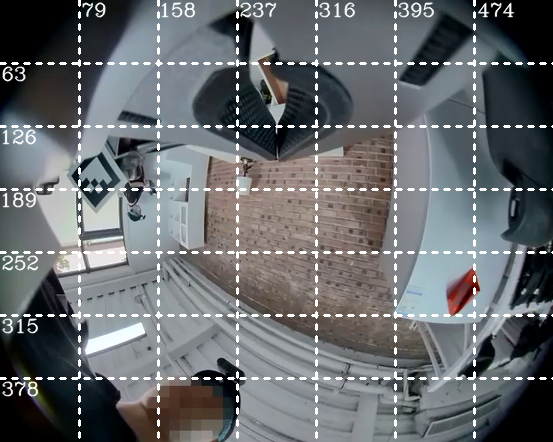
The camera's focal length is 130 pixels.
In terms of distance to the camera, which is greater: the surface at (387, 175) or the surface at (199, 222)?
the surface at (199, 222)
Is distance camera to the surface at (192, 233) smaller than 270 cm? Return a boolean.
true
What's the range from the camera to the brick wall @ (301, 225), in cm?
roughly 113.1 cm
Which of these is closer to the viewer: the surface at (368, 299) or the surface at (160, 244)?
the surface at (368, 299)
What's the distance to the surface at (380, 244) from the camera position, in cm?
roughly 81.9 cm
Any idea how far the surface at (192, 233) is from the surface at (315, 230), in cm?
roughly 165.5 cm
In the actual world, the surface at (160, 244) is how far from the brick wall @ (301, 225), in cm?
roughly 298.6 cm
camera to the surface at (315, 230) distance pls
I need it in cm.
roughly 107.0 cm
